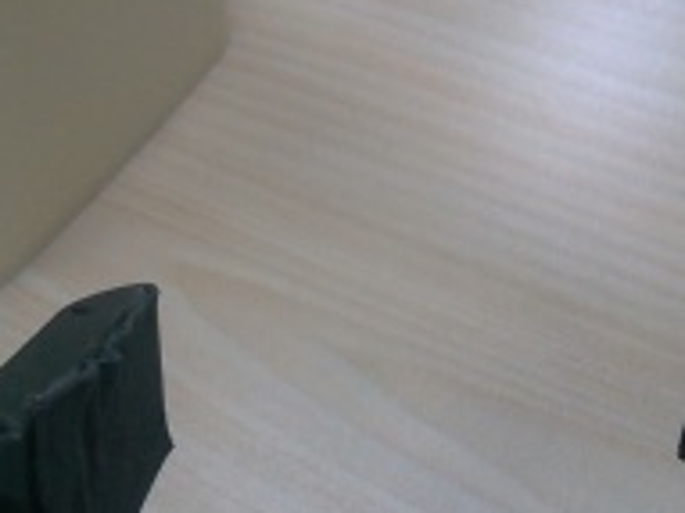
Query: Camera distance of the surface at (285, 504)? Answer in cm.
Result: 16.7 cm
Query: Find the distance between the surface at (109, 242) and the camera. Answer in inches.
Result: 8.2 in
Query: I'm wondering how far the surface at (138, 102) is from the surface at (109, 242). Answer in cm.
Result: 4.0 cm
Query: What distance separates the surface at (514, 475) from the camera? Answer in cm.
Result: 17.0 cm
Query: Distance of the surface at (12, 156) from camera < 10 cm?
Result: No
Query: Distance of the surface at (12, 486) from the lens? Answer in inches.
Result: 2.6 in
